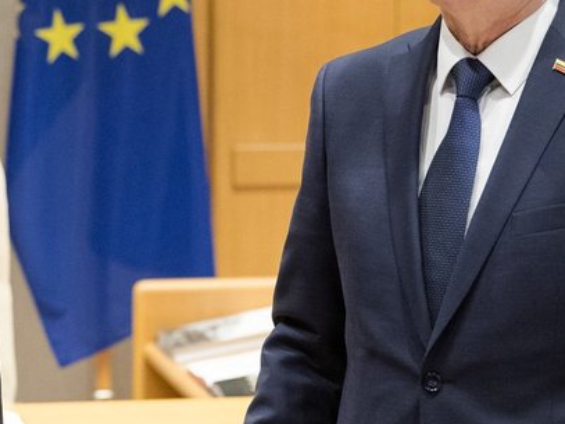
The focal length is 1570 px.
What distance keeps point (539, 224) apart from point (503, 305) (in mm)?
93

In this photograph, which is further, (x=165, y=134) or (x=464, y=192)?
(x=165, y=134)

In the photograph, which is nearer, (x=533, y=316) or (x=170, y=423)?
(x=533, y=316)

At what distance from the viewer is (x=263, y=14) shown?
16.3ft

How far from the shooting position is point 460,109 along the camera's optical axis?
1.79 m

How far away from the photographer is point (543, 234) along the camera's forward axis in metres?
1.70

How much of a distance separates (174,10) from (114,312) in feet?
3.14

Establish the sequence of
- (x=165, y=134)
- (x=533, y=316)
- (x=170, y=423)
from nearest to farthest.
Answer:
(x=533, y=316) → (x=170, y=423) → (x=165, y=134)

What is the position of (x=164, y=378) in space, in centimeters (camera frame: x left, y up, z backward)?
(26, -36, -344)

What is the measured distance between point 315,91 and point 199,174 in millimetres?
2891

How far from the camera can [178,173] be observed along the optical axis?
483 centimetres

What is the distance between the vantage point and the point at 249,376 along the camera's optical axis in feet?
10.7

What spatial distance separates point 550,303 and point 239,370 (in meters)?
1.65

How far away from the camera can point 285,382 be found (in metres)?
1.93

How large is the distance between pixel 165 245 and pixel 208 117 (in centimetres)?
46

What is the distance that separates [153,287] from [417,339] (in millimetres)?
1864

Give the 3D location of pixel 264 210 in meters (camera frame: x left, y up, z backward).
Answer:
(0.06, 0.00, -5.08)

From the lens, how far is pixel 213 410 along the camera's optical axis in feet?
9.92

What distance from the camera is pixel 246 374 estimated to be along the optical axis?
327 centimetres

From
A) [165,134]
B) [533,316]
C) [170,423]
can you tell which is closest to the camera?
[533,316]

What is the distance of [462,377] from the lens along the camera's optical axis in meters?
1.72

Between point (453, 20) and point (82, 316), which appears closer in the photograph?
point (453, 20)

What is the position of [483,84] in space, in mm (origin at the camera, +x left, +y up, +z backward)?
(-224, 144, -1799)
